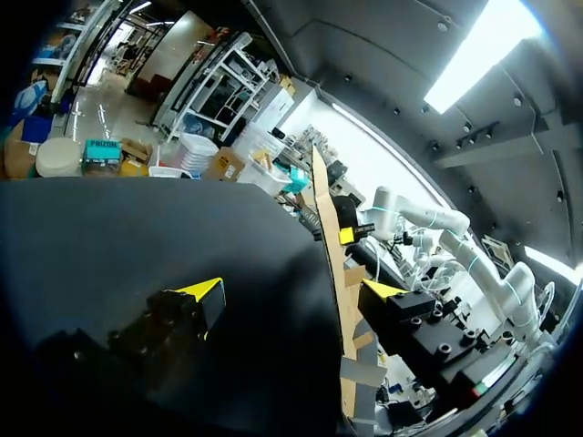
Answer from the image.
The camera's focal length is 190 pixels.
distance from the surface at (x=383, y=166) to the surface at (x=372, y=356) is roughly 5.04 metres
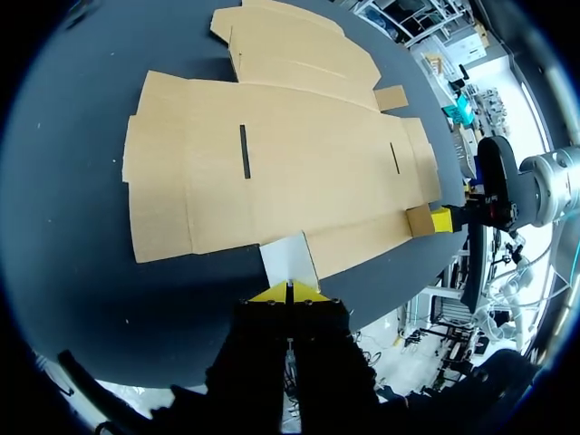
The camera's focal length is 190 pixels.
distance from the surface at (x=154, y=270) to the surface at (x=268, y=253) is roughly 0.08 metres
